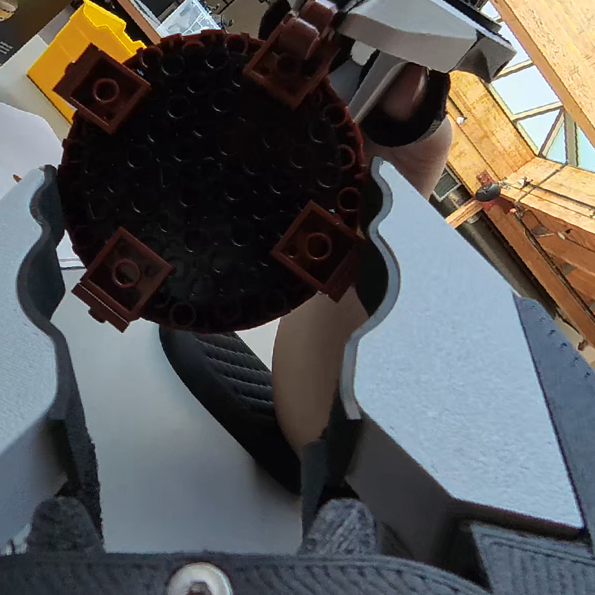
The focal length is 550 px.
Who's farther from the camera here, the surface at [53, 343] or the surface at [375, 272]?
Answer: the surface at [375, 272]
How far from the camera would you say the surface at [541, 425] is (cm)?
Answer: around 7.8 centimetres
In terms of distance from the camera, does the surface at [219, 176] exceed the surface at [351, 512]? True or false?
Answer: true
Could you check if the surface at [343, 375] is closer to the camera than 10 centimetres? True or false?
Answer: true
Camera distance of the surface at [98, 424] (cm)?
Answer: around 29.1 centimetres
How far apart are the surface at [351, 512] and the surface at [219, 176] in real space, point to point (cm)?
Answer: around 8.8 centimetres
